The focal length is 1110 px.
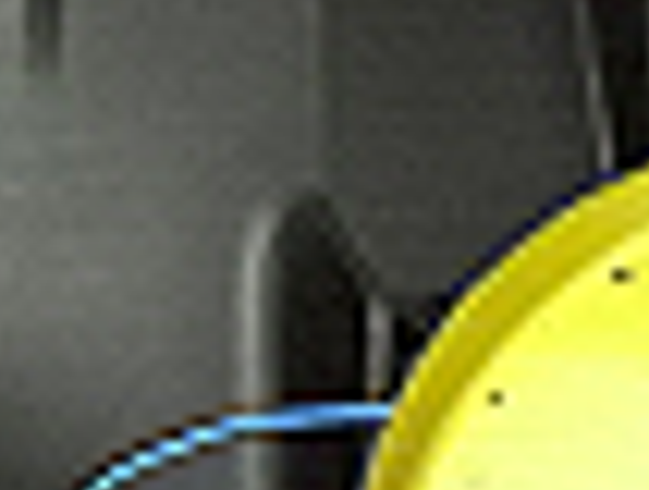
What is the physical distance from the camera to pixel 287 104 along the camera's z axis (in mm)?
489

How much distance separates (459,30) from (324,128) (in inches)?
5.37

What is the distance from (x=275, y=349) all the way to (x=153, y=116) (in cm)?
10.9

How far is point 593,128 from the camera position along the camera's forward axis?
0.618m

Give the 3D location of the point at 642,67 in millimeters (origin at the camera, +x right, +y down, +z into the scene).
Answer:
(165, -95, 611)

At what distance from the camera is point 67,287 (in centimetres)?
43.4

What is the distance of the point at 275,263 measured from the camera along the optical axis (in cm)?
47.1

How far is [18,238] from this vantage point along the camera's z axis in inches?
16.88

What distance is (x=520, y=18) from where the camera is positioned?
614 mm

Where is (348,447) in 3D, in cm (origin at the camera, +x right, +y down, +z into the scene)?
(0.8, 7.9, 45.4)

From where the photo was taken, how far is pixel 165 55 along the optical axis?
468mm

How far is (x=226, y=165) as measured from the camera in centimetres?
47.1

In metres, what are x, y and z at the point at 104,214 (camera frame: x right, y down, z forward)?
(-0.090, -0.012, 0.445)

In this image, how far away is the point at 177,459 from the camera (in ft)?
1.444

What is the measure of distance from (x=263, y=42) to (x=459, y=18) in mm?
148
